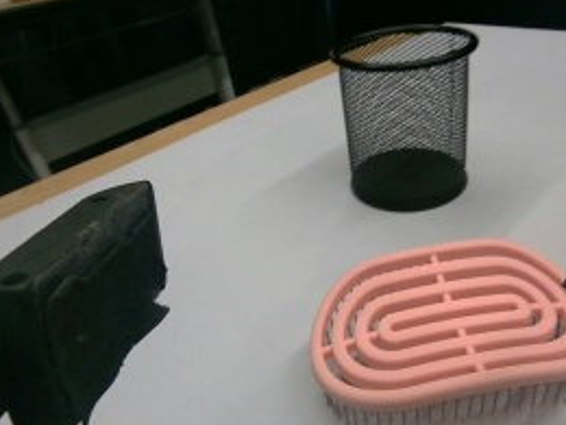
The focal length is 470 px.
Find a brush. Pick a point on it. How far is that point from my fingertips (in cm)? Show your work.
Where the fingertips would meet: at (378, 251), depth ≈ 11.2 cm
Brush: at (456, 336), depth ≈ 18.1 cm
Ahead = object depth - fingertip depth = 18.1 - 11.2 = 6.9 cm
Right of the fingertips ≈ 3.7 cm
Down from the fingertips ≈ 3.7 cm
Straight-line distance = √(ahead² + right² + down²) = √(6.9² + 3.7² + 3.7²) = 8.7 cm
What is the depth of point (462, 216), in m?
0.301
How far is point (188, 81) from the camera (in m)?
1.857
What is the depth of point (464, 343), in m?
0.174
